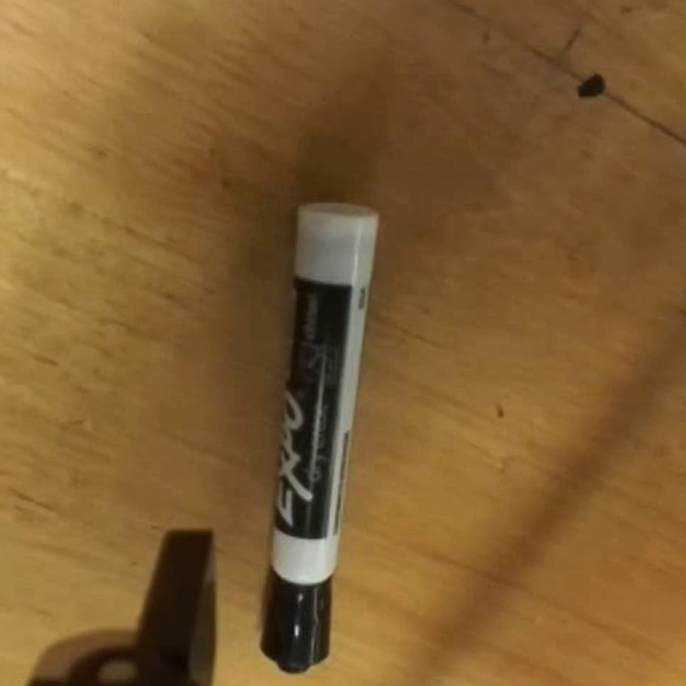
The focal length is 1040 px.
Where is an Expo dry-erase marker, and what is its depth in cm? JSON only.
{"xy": [323, 434], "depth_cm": 23.7}
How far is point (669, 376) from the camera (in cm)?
26.7
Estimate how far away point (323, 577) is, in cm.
25.3
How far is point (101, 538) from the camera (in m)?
0.257
